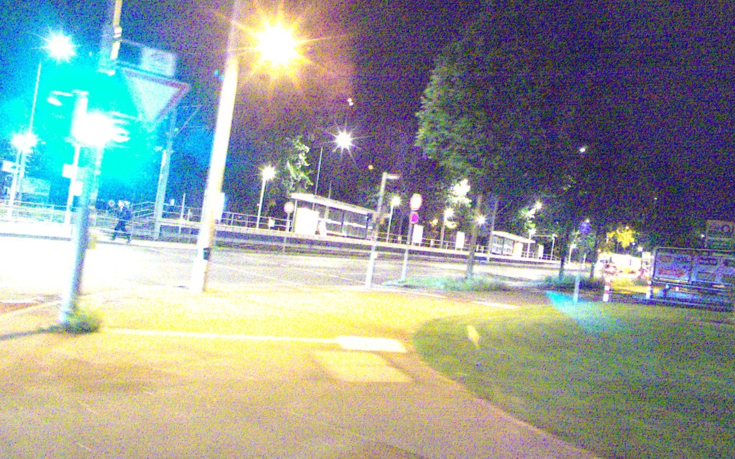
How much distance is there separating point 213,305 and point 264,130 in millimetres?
46059

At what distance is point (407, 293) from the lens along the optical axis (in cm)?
1733

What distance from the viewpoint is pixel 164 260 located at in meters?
19.1

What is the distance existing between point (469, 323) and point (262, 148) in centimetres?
4679

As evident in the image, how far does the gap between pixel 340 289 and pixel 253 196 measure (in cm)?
4331

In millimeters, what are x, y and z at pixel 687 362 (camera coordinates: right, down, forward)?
(3549, 1415, 5791)

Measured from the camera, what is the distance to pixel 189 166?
228 ft

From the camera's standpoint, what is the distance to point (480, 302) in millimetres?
16140

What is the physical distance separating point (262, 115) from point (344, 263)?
90.5 ft

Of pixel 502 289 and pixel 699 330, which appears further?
pixel 502 289

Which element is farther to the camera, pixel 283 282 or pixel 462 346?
pixel 283 282

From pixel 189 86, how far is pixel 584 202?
2955cm

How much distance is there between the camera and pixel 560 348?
6899 mm

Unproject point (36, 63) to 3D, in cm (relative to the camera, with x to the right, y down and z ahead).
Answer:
(-2550, -1235, 4461)

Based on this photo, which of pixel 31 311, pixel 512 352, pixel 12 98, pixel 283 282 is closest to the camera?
pixel 512 352

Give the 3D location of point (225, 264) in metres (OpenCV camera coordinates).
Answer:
(-5.28, 1.26, 20.76)

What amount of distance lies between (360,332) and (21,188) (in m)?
40.0

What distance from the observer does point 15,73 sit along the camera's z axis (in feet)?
146

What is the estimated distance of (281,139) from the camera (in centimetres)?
5508

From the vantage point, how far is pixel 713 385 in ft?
16.7

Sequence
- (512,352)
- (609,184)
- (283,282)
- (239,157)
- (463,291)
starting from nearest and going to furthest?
(512,352), (283,282), (463,291), (609,184), (239,157)

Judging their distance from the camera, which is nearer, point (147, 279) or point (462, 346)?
point (462, 346)

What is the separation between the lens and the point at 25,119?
43.9 metres
